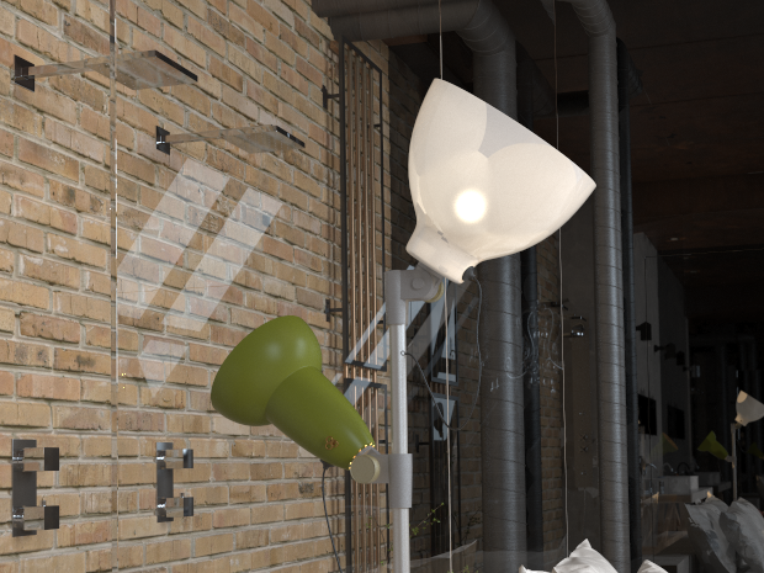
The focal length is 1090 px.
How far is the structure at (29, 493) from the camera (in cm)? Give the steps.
Edge pixels: (33, 439), (33, 535)
Physical size ≈ 24.6 cm
Size in the image = 535 - 439 = 96 px
Distance from the camera = focal length × physical size / size in the image = 1090 × 24.6 / 96 = 279.3 cm
